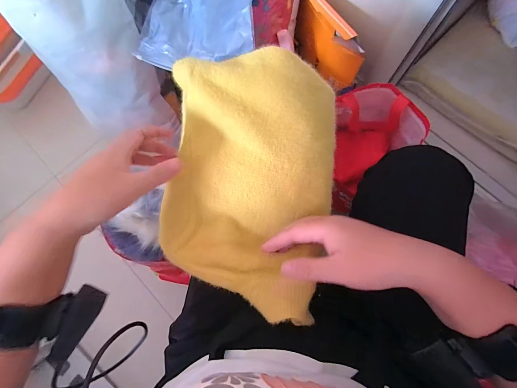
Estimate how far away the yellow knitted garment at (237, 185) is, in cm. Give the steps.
Edges: (291, 52), (267, 321)
Real size ≈ 31.8 cm
Size in the image = √((291 − 267)² + (321 − 52)²) = 270 px
Focal length ≈ 270 px
Depth = focal length × real size / size in the image = 270 × 31.8 / 270 = 31.8 cm
